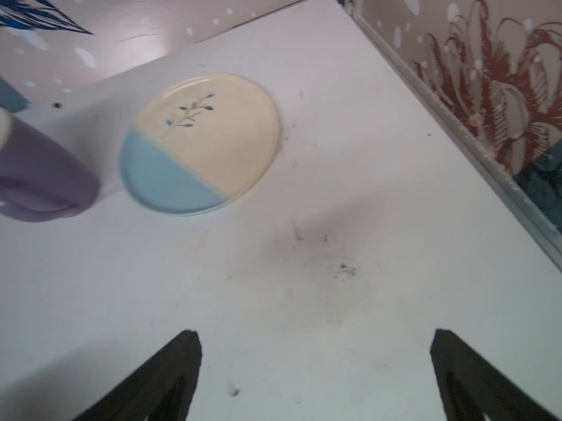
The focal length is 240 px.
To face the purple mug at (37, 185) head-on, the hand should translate 10.9 in to the left and 0.1 in up.
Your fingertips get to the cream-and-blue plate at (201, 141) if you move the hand 6.1 in to the left, 0.9 in up and 10.1 in forward.
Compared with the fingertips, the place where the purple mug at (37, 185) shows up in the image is higher.
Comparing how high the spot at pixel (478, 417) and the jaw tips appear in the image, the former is lower.
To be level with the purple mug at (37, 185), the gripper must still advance 6.1 in.
